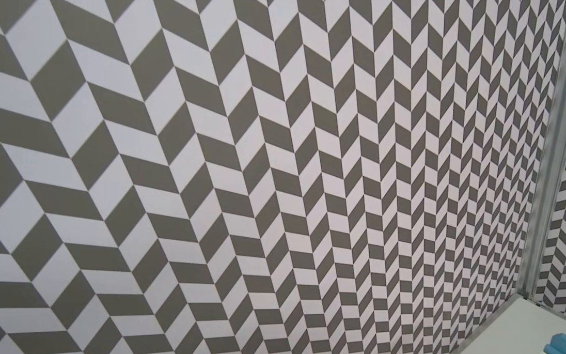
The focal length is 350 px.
distance from the spot at pixel <258, 8> to the spot at pixel <378, 131> in centimetres? A rough figure will do. Digits only.
15
Depth to the spot at pixel <118, 255>, please. (in centimetres) A rough figure will do. Digits only.
25
How far is the spot at pixel <378, 131> from where the picture was taken in centimetres? A rough figure will do. Digits only.
34
Which is closest to the camera between the spot at pixel <32, 173> and the spot at pixel <258, 8>?
spot at pixel <32, 173>
